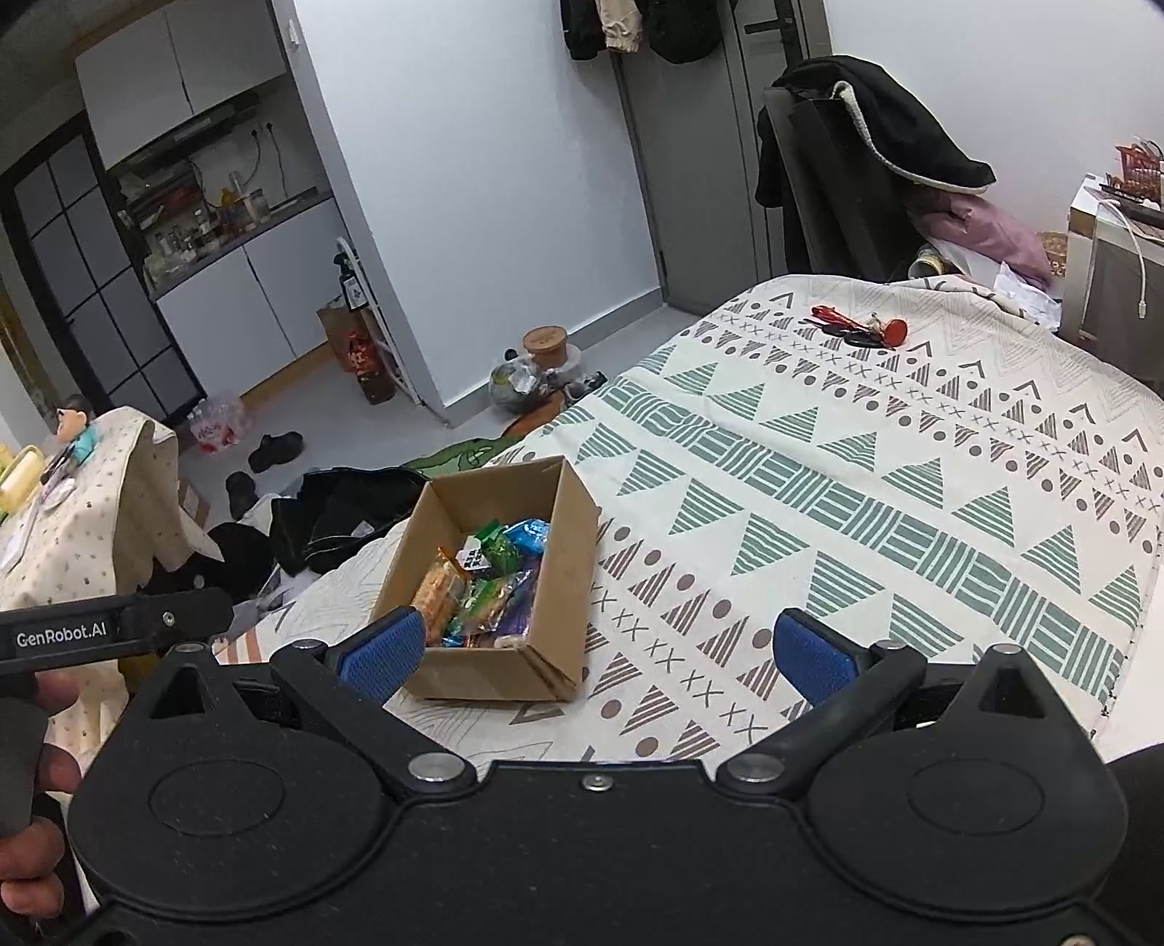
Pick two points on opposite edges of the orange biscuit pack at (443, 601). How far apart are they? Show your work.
Actual size ~ 3.8 cm
Edge pixels: (418, 588), (457, 609)
Size in the image = sqrt((457 - 418)**2 + (609 - 588)**2) = 44 px
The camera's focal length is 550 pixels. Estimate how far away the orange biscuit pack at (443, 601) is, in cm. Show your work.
Distance from the camera = focal length * actual size / size in the image = 550 * 3.8 / 44 = 47.5 cm
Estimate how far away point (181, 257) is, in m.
1.72
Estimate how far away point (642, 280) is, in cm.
180.3
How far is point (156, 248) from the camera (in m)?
1.78
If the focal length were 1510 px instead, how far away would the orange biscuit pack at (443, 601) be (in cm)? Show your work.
Distance from the camera = focal length * actual size / size in the image = 1510 * 3.8 / 44 = 130.4 cm
